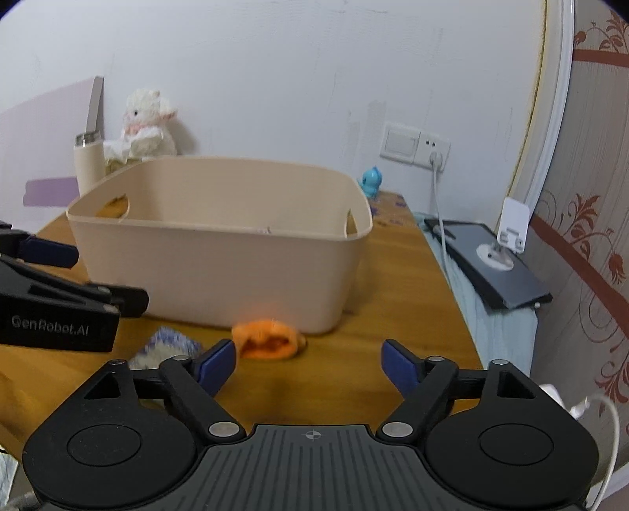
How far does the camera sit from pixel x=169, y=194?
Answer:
383 mm
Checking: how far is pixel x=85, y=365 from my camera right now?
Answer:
211 mm
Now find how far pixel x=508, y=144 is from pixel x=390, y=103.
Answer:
348 mm
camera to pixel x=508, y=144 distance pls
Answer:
602 mm
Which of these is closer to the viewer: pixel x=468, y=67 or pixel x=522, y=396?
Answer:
pixel x=522, y=396
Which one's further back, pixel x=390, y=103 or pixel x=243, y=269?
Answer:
pixel x=390, y=103
